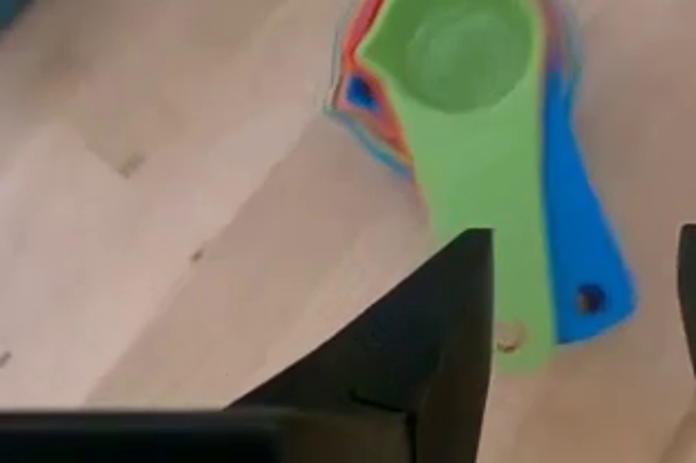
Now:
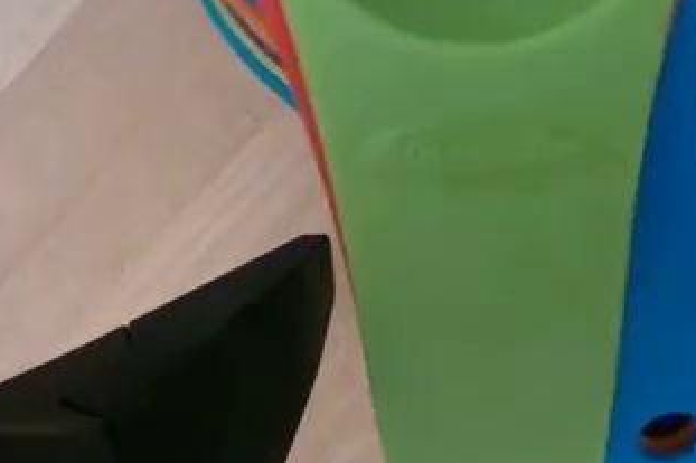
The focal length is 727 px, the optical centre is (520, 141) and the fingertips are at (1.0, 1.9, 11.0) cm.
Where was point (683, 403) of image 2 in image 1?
[592, 279]
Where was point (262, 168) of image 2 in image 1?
[364, 253]
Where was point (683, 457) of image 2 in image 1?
[599, 315]
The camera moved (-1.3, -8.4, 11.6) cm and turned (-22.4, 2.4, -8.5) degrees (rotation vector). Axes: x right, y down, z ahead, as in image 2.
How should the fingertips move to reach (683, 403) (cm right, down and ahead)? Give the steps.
Same point in image 1: (592, 279)
Lens distortion: small
Without the rotation = (592, 279) rotated by (22.4, -2.4, 8.5) degrees = (561, -1)
Parallax in y = -1 − 403 = -404 px
Pixels from centre = -1 − 141 = -142 px
Depth = (focal length × move down − pixels from centre × move ahead) ÷ parallax = (727 × (-8.4) − (-142) × 11.6) ÷ (-404) = (-6106.8 − (-1647.2)) ÷ (-404) = -4459.6 ÷ (-404) = 11.0 cm
Right of the camera = (x − centre x) × depth ÷ focal length = (683 − 520) × 11.0 ÷ 727 = 2.5 cm
Down from the camera = (y − centre y) × depth ÷ focal length = (403 − 141) × 11.0 ÷ 727 = 4.0 cm
Offset = (right, down, depth) − fingertips = (2.5, 4.0, 11.0) − (1.0, 1.9, 11.0) = (1.5, 2.1, 0.0) cm
Is that point where the fingertips would close? no
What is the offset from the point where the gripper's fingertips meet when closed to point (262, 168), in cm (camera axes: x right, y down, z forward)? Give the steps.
Same point in image 1: (364, 253)
Lens distortion: small
Without the rotation = (364, 253) rotated by (22.4, -2.4, 8.5) degrees = (334, -63)
Parallax in y = -63 − 168 = -231 px
Pixels from centre = -63 − 141 = -204 px
Depth = (focal length × move down − pixels from centre × move ahead) ÷ parallax = (727 × (-8.4) − (-204) × 11.6) ÷ (-231) = (-6106.8 − (-2366.4)) ÷ (-231) = -3740.4 ÷ (-231) = 16.2 cm
Right of the camera = (x − centre x) × depth ÷ focal length = (262 − 520) × 16.2 ÷ 727 = -5.7 cm
Down from the camera = (y − centre y) × depth ÷ focal length = (168 − 141) × 16.2 ÷ 727 = 0.6 cm
Offset = (right, down, depth) − fingertips = (-5.7, 0.6, 16.2) − (1.0, 1.9, 11.0) = (-6.7, -1.3, 5.2) cm
Is that point where the fingertips would close? no
